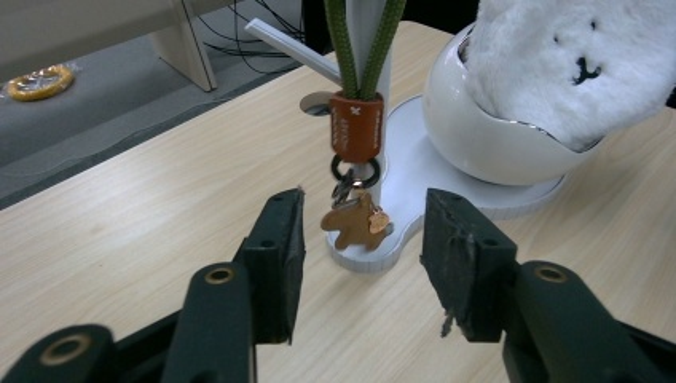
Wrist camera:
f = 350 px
| the orange tag at x=356, y=114 width, estimated | 2 cm |
